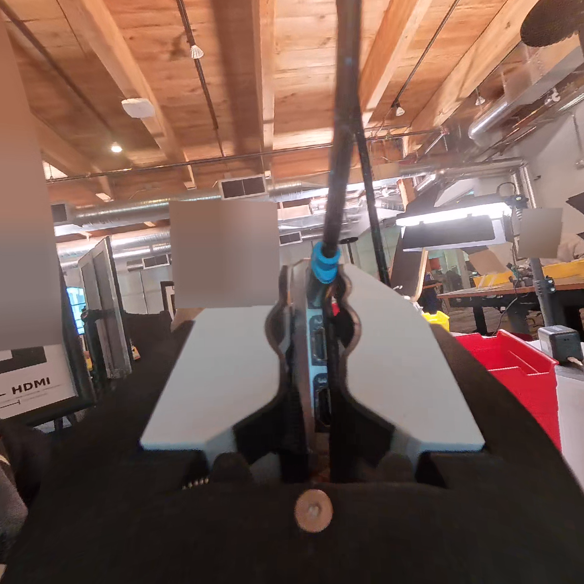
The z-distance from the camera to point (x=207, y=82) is 355.0 centimeters.
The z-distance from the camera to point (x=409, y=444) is 6.3 centimeters.
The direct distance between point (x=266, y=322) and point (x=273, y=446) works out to 3.3 centimeters.
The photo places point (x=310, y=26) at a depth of 302.4 centimeters.
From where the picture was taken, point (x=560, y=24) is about 129.3 centimeters away.
